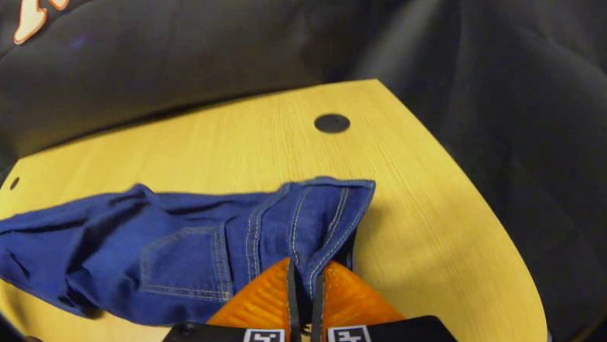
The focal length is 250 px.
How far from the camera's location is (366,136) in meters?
0.331

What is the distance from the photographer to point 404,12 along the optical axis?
34.7 centimetres

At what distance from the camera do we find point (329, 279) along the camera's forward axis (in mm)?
118

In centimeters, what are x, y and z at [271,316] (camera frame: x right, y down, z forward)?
(-1.3, 6.8, 8.4)

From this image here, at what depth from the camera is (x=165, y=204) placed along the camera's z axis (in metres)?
0.232

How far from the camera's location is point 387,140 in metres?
0.319

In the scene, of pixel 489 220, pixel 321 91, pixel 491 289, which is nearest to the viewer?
pixel 491 289

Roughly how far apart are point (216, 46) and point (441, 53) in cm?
45.7

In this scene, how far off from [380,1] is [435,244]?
44.0 centimetres

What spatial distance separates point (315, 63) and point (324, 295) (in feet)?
1.398

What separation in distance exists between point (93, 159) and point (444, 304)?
569 mm

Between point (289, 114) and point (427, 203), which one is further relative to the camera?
point (289, 114)

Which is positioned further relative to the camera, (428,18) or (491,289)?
(428,18)

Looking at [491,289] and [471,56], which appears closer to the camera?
[491,289]

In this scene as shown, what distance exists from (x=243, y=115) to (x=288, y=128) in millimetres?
92

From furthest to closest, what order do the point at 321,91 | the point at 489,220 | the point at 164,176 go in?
the point at 321,91, the point at 164,176, the point at 489,220

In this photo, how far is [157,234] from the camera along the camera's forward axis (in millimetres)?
198

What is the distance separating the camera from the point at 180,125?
0.397 meters

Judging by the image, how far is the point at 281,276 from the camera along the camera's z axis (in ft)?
0.394

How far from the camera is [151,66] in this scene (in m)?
0.346

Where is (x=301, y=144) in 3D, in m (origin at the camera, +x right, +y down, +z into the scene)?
(-0.003, -0.041, 0.332)

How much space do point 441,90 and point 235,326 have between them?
60.5 cm

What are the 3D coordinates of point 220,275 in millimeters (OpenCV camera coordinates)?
(-62, 90, 165)
